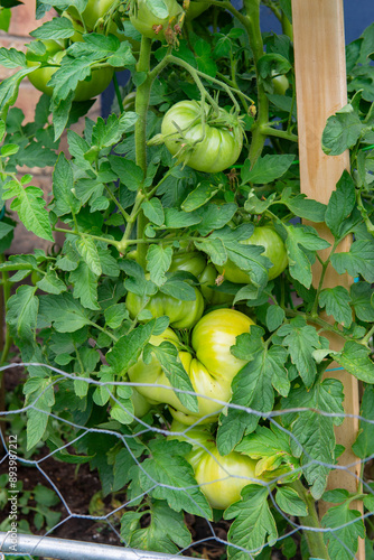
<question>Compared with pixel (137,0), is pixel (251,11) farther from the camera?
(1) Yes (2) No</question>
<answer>1</answer>
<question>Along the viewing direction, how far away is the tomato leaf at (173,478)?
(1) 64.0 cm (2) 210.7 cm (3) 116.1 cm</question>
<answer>1</answer>
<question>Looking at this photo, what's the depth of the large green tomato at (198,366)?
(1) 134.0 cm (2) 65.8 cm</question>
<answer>2</answer>
